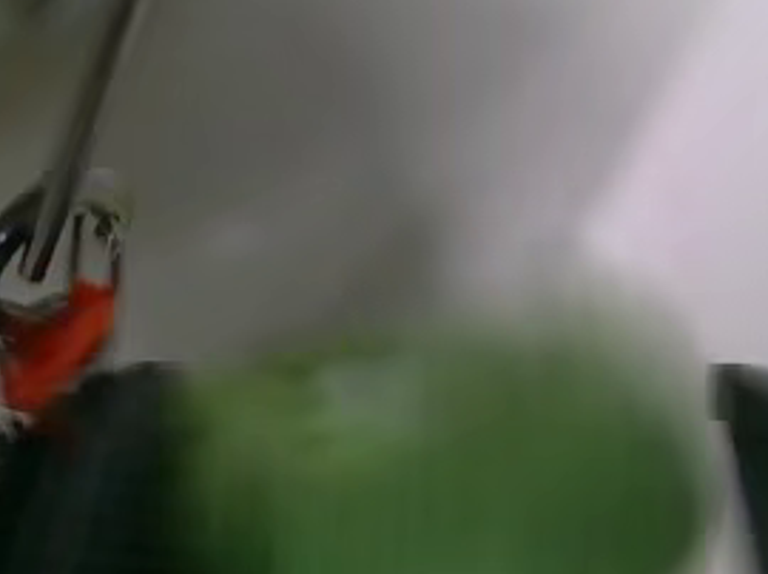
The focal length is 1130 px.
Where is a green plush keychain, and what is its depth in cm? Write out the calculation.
Location: (428, 521)
Edge pixels: (174, 550), (700, 491)
Size in the image = √((700 - 174)² + (550 - 491)²) = 529 px
True size ≈ 4.3 cm
Depth = focal length × true size / size in the image = 1130 × 4.3 / 529 = 9.2 cm
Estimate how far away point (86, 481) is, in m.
0.08
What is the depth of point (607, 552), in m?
0.09
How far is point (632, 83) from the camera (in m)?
0.17
